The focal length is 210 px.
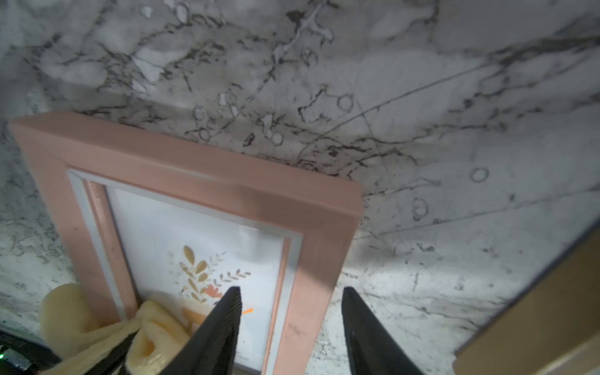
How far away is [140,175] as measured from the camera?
8.1cm

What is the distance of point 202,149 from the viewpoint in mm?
88

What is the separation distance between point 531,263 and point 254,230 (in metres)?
0.115

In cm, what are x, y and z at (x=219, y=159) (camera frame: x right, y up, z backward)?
(-2.9, 0.9, -8.4)

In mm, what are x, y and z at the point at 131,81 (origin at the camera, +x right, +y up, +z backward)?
(-68, 40, -89)

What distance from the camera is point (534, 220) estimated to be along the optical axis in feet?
0.260

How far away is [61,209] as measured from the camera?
0.102m

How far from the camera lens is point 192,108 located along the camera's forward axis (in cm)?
8.8

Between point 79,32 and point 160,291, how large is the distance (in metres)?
0.130

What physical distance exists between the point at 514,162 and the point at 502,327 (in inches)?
3.09

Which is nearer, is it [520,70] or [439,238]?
[520,70]

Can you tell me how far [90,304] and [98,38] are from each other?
0.488 feet

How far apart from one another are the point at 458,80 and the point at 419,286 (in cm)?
8.6

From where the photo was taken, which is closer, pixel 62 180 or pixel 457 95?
pixel 457 95

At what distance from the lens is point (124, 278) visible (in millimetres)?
128

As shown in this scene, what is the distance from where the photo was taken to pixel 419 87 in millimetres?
70

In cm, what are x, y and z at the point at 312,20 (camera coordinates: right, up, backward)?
(0.6, 4.9, -6.8)

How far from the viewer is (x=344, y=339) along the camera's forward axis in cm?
13.2

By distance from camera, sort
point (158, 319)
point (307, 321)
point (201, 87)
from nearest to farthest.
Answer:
point (201, 87), point (307, 321), point (158, 319)

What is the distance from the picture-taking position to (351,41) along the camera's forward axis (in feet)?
0.225

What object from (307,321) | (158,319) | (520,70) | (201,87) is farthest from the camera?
(158,319)

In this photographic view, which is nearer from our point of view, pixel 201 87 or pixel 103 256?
pixel 201 87

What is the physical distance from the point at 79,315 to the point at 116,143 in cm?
13.5
